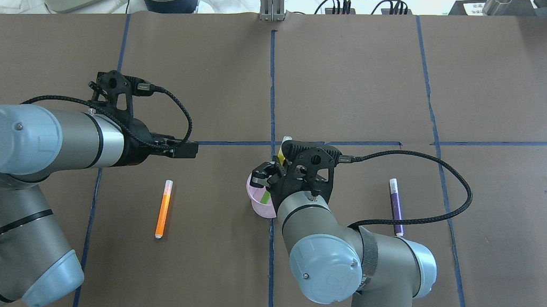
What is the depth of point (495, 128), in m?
0.920
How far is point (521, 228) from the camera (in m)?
0.828
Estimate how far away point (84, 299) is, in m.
0.764
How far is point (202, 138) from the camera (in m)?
0.901
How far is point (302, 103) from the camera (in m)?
0.938
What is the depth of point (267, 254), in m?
0.799
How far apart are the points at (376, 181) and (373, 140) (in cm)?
10.6
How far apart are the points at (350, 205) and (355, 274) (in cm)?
43.6
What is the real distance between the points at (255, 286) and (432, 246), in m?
0.394
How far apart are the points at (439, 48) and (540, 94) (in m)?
0.278
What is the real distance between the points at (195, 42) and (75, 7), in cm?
46.2
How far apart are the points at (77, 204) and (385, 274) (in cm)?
70.1
